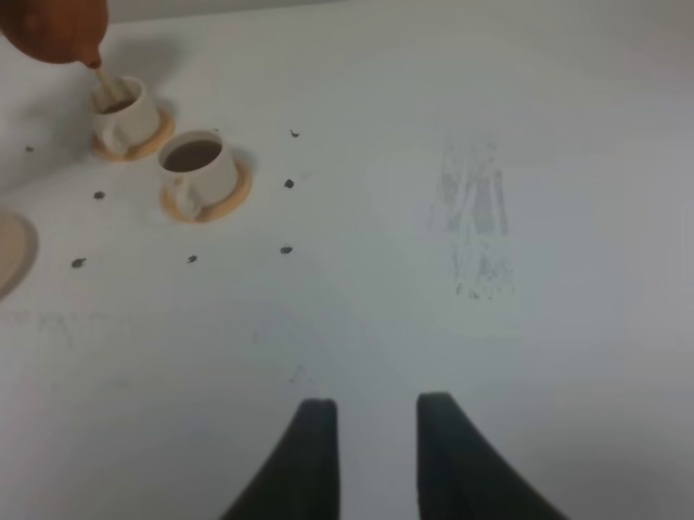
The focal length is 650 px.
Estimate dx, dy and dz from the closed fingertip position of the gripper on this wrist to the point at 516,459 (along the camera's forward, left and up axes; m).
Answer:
(0.248, -0.091, -0.079)

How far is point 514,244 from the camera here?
1.532 feet

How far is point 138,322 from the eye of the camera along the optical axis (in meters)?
0.462

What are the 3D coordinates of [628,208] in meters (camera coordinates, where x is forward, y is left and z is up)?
(0.475, -0.204, 0.040)

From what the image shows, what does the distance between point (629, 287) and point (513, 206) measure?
0.335ft

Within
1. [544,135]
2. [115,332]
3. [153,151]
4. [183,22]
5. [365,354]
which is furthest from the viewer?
[183,22]

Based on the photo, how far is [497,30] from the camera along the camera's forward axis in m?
0.639

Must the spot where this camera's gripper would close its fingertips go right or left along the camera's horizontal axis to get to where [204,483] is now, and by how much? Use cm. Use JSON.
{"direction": "left", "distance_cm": 8.6}

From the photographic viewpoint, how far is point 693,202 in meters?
0.473

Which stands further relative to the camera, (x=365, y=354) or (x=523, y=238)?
(x=523, y=238)

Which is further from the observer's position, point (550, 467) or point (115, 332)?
point (115, 332)

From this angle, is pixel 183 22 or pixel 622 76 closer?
pixel 622 76

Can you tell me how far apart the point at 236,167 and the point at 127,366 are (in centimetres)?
18.9

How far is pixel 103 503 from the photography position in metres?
0.101

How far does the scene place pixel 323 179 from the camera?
0.535 meters

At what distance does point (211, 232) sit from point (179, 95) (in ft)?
0.632

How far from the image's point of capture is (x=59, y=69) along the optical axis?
68.8cm

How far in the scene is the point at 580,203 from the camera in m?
0.484

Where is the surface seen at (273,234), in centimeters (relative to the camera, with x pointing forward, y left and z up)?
(50.1, 5.5, 2.3)

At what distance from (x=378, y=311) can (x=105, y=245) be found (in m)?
0.227

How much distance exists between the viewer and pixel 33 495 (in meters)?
0.086

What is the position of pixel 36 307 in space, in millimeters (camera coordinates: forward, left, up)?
(481, 225, -31)

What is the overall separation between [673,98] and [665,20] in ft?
0.393

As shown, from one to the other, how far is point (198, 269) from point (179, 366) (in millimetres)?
84

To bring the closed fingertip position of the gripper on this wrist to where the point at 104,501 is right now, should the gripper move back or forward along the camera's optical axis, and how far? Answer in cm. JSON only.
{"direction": "back", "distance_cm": 1.9}

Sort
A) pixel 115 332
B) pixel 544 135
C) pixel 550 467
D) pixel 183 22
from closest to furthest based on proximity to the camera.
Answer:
pixel 550 467 < pixel 115 332 < pixel 544 135 < pixel 183 22

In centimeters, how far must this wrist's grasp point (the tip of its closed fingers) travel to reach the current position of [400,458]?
26.9
